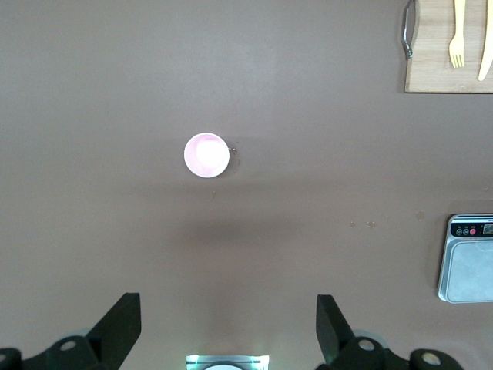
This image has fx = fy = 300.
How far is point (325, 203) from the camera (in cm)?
61.9
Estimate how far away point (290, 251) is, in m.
0.641
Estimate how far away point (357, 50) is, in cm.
55.3
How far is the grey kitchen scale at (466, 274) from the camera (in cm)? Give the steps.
Real size: about 19.7 cm
Edge pixels: (465, 214), (465, 302)
Size in pixels = 302 - 214 = 88 px
Depth = focal length * real size / size in pixels = 300 * 19.7 / 88 = 67.2 cm
